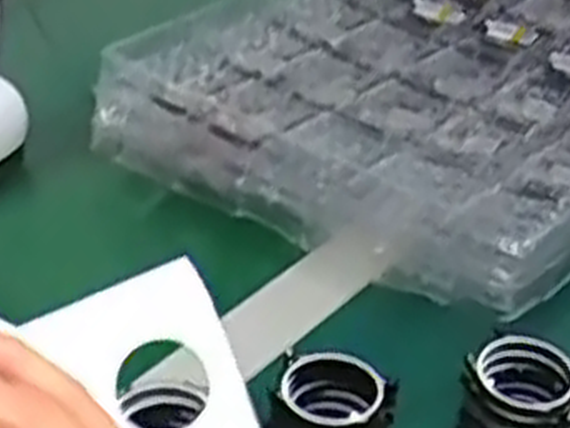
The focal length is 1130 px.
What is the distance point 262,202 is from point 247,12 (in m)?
0.204

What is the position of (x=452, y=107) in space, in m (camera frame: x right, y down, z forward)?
(0.106, -0.068, 0.712)

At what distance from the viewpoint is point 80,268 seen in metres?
0.752

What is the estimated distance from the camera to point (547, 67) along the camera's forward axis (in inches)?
30.72

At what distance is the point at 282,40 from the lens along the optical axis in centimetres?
79.7

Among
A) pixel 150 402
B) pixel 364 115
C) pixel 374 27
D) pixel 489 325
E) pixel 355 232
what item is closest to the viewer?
pixel 150 402

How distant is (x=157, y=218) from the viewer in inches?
29.72

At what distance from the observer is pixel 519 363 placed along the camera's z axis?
524mm

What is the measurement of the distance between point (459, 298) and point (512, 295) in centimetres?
2.7

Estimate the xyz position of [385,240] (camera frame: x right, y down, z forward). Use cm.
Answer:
(5.5, 1.4, 60.8)

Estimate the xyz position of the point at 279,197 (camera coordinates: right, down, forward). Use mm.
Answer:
(-3, -10, 651)

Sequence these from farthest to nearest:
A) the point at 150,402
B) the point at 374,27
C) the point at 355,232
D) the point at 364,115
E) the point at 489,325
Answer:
the point at 374,27
the point at 364,115
the point at 355,232
the point at 489,325
the point at 150,402

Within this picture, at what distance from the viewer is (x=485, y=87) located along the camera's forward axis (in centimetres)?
75.7

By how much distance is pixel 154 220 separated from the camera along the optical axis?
2.481ft

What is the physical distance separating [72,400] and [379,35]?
1.777 feet

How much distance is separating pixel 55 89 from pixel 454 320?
68.9 cm

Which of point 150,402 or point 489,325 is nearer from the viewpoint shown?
point 150,402

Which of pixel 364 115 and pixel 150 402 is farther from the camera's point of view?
pixel 364 115

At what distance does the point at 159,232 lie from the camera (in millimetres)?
755

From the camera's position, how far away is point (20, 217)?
0.766 meters

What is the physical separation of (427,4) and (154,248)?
0.282m

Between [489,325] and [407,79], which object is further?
[407,79]

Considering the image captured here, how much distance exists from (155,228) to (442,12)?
10.67 inches
